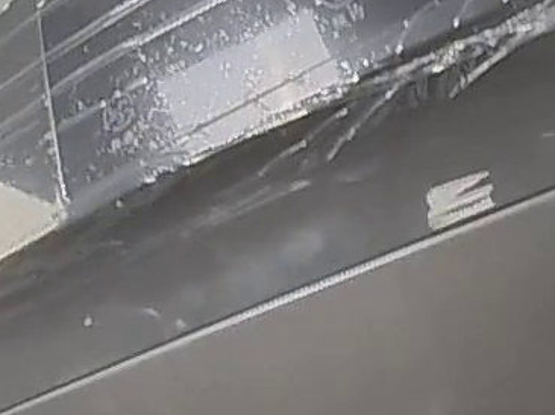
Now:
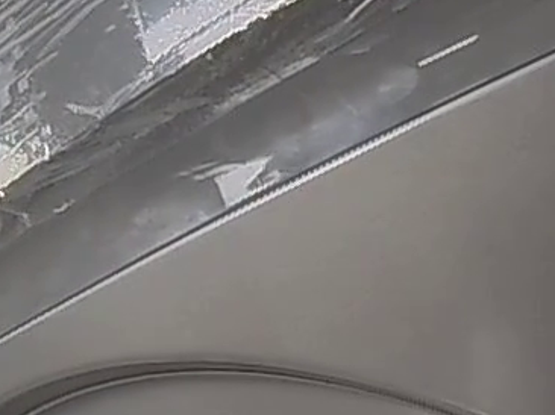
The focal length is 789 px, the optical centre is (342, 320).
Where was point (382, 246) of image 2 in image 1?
[280, 405]
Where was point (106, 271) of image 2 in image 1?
[21, 397]
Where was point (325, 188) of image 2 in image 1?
[229, 341]
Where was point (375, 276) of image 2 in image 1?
out of view
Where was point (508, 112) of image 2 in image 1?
[406, 285]
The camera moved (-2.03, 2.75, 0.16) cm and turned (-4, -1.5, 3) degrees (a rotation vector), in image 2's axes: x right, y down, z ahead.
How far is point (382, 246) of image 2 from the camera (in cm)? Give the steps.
Match in image 1: (280, 405)
Lens distortion: small
Without the rotation = (280, 405) rotated by (4, 1.5, -3) degrees = (304, 352)
Parallax in y = 352 - 246 = 106 px
Pixels from centre = 352 - 320 = 32 px
Depth = (focal length * move down - pixels from centre * move ahead) / parallax = (789 * 2.75 - 32 * 0.16) / 106 = (2169.75 - 5.12) / 106 = 2164.63 / 106 = 20.4 cm
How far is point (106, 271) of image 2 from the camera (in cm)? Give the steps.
Match in image 1: (21, 397)
Lens distortion: too large to triangulate
Depth by eye ~ 23.7 cm
